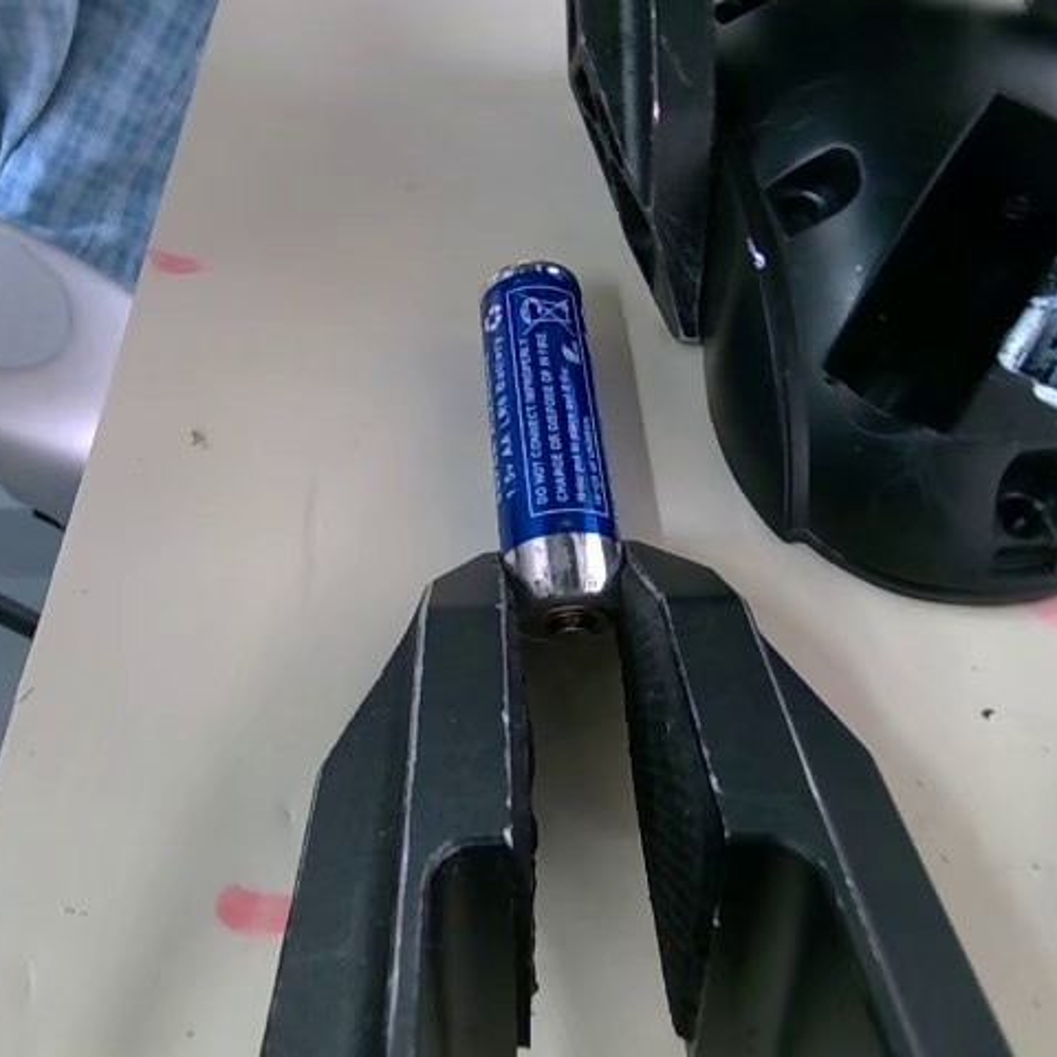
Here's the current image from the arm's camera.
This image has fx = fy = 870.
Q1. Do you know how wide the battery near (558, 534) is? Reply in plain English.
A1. I'd put it at 0.5 in.

